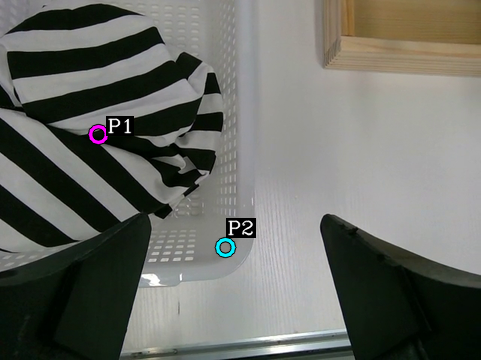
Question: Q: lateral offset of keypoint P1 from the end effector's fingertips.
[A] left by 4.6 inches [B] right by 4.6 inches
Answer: A

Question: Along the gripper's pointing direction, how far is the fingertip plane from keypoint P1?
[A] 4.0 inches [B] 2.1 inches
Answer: A

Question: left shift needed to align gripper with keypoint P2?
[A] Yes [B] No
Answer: A

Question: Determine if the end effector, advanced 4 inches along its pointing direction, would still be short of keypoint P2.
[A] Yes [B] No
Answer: B

